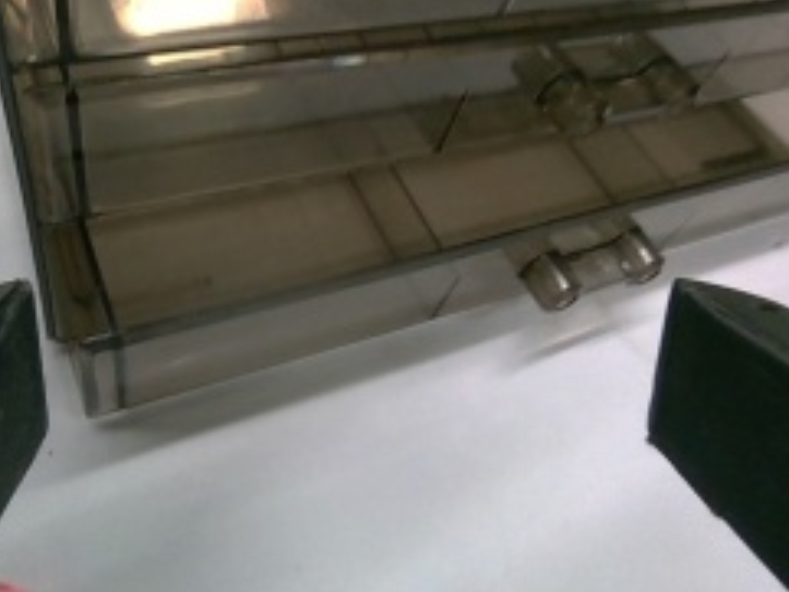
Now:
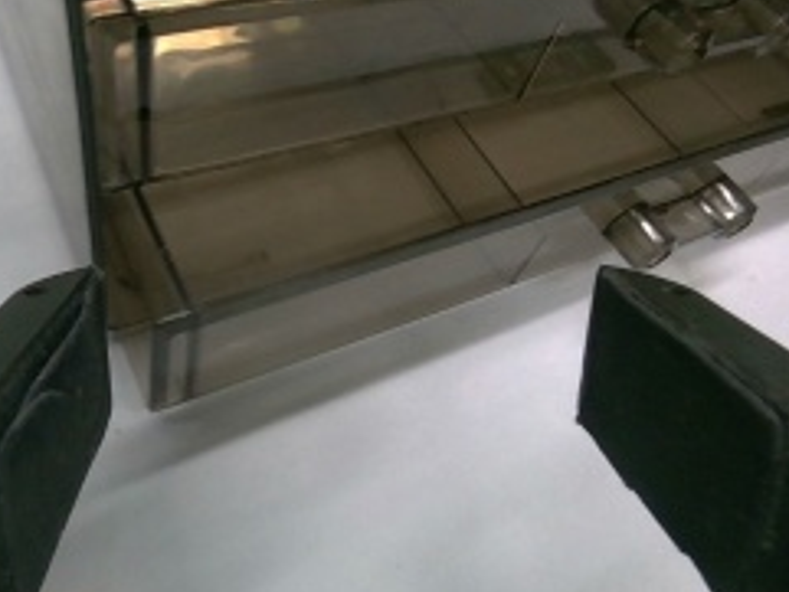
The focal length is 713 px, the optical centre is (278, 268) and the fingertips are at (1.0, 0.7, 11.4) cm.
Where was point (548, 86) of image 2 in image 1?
[466, 142]
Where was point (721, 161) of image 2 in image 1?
[638, 214]
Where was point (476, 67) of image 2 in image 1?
[405, 121]
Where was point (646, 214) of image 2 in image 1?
[557, 261]
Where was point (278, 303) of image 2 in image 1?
[200, 328]
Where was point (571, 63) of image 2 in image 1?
[508, 116]
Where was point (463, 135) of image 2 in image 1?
[396, 181]
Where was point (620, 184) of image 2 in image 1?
[534, 233]
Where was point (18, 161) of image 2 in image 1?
out of view
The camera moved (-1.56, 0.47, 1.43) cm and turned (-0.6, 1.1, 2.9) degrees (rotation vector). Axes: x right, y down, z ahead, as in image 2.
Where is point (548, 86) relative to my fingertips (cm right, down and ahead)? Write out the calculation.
Match in image 1: (466, 142)
Lens distortion: small
With the camera's turn undone = (466, 142) rotated by (0.6, -1.1, -2.9) degrees = (445, 126)
Disparity in x = 445 - 548 = -103 px
Pixels from centre = 445 - 278 = 167 px
Depth = (focal length × move right - pixels from centre × move ahead) / disparity = (713 × (-1.56) - 167 × 1.43) / (-103) = (-1112.28 - 238.81) / (-103) = -1351.09 / (-103) = 13.1 cm
Right of the camera = (x - centre x) × depth / focal length = (548 - 278) × 13.1 / 713 = 5.0 cm
Down from the camera = (y - centre y) × depth / focal length = (86 - 268) × 13.1 / 713 = -3.3 cm
Offset = (right, down, depth) - fingertips = (5.0, -3.3, 13.1) - (1.0, 0.7, 11.4) = (4.0, -4.0, 1.7) cm
Between the fingers? no
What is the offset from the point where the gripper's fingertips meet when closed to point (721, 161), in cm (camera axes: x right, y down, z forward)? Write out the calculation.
Match in image 1: (638, 214)
Lens distortion: small
With the camera's turn undone = (638, 214) rotated by (0.6, -1.1, -2.9) degrees = (618, 189)
Disparity in x = 618 - 721 = -103 px
Pixels from centre = 618 - 278 = 340 px
Depth = (focal length × move right - pixels from centre × move ahead) / disparity = (713 × (-1.56) - 340 × 1.43) / (-103) = (-1112.28 - 486.2) / (-103) = -1598.48 / (-103) = 15.5 cm
Right of the camera = (x - centre x) × depth / focal length = (721 - 278) × 15.5 / 713 = 9.6 cm
Down from the camera = (y - centre y) × depth / focal length = (161 - 268) × 15.5 / 713 = -2.3 cm
Offset = (right, down, depth) - fingertips = (9.6, -2.3, 15.5) - (1.0, 0.7, 11.4) = (8.6, -3.0, 4.1) cm
Between the fingers? no
